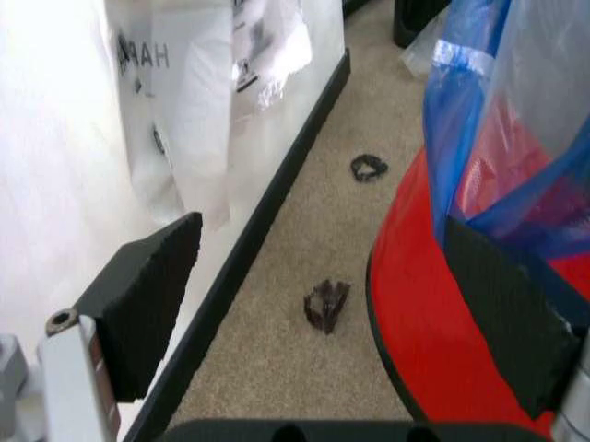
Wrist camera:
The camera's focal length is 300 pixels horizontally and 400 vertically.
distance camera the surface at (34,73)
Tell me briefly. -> 0.219 m, roughly.
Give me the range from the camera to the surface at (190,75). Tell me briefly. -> Looks like 0.240 m.
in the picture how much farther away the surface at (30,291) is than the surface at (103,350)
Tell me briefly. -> Roughly 0.160 m.
